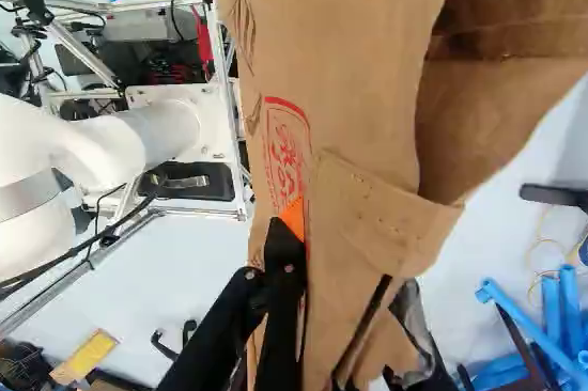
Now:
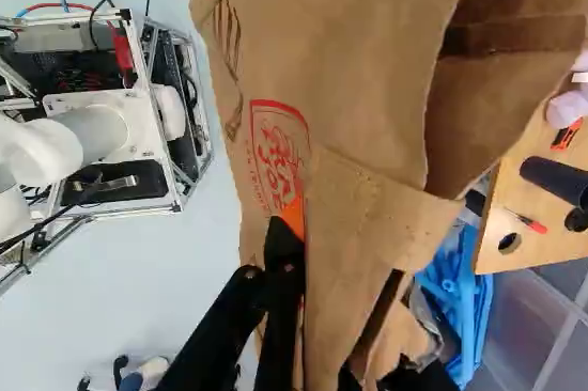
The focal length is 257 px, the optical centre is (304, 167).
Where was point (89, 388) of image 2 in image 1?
[160, 341]
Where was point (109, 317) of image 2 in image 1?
[186, 283]
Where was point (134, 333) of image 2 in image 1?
[204, 303]
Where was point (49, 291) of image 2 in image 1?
[141, 247]
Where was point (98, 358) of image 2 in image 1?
[172, 316]
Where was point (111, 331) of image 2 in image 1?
[186, 296]
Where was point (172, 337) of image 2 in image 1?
hidden
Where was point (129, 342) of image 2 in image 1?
[199, 310]
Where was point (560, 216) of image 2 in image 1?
out of view
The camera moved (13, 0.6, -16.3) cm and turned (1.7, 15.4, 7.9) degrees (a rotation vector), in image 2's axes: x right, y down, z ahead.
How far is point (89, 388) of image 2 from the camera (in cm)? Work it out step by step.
Match in image 1: (160, 341)
Lens distortion: too large to triangulate
Depth ≈ 171.6 cm
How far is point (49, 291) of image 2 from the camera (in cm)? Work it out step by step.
Match in image 1: (141, 247)
Lens distortion: too large to triangulate
Depth ≈ 143.2 cm
